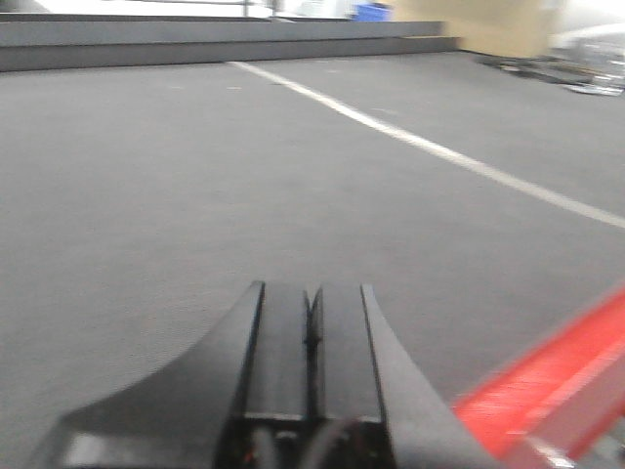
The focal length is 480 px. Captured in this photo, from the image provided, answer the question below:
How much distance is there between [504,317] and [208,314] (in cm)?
21.1

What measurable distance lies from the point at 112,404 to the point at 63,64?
98.7 cm

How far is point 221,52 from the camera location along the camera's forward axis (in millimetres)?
1081

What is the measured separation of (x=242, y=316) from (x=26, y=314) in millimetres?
268

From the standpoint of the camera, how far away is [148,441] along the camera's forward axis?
63 mm

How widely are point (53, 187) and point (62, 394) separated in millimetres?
279

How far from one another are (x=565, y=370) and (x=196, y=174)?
15.52 inches

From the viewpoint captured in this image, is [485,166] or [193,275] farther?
[485,166]

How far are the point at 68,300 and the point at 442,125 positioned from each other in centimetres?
64.9

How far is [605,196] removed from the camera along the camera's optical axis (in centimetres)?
59.7

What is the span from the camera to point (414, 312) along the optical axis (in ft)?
1.15

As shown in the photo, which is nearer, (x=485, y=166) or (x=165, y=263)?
(x=165, y=263)

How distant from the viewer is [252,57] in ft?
3.73

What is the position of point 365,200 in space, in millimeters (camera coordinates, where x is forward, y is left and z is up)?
(515, -67, 10)

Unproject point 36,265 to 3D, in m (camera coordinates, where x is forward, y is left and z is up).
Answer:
(0.364, 0.200, -0.041)

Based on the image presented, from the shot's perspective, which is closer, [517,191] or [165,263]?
[165,263]

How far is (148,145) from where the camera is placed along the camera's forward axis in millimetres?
605

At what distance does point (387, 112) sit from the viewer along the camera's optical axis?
83.4 centimetres

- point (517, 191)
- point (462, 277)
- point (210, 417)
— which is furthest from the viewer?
point (517, 191)

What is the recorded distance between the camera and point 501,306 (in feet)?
1.19

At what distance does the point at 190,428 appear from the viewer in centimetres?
6.7

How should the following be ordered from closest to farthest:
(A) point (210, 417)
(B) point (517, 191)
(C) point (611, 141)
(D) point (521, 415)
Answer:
(A) point (210, 417) → (D) point (521, 415) → (B) point (517, 191) → (C) point (611, 141)

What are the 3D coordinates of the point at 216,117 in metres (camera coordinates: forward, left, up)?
(0.728, 0.131, 0.140)
